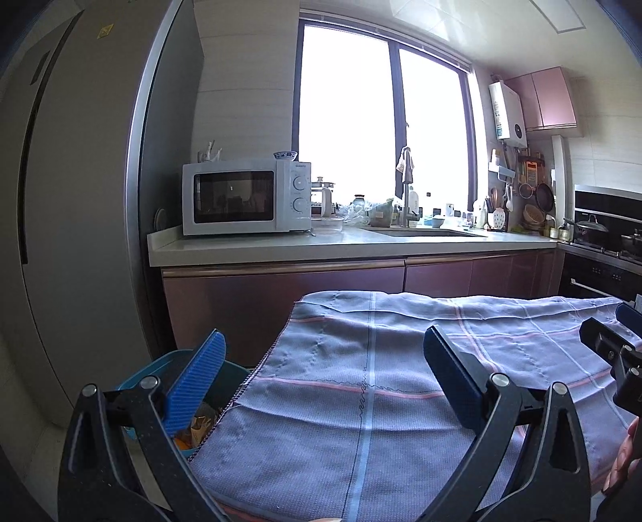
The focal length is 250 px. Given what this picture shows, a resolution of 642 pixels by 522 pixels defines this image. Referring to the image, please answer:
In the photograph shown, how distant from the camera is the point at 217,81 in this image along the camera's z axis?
92.1 centimetres

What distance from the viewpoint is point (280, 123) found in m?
1.07

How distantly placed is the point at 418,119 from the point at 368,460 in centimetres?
178.9

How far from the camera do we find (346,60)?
3.881ft

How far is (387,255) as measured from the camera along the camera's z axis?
71.8 centimetres

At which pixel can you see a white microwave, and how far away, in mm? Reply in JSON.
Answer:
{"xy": [244, 197], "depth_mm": 761}

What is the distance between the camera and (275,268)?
0.64m

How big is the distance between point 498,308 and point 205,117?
1330 mm

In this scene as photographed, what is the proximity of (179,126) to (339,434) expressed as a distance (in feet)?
3.44

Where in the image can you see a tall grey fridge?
(80,200)

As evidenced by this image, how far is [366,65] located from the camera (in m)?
1.22

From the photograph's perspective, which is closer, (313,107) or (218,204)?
(218,204)

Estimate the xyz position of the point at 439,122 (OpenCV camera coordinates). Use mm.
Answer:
(841, -992, 1450)

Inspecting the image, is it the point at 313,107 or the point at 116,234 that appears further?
the point at 313,107

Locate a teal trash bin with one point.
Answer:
(168, 355)

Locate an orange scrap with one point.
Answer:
(181, 443)

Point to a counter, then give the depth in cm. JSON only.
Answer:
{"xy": [321, 245], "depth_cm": 65.6}

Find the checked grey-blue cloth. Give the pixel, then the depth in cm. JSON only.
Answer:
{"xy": [361, 421], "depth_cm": 18.9}

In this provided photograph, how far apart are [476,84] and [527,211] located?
3.752ft

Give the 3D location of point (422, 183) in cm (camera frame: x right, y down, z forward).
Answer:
(66.0, -50.6, 150.3)

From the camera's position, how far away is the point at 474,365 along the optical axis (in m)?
0.07

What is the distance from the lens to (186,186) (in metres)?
0.70

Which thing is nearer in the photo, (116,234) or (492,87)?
(116,234)
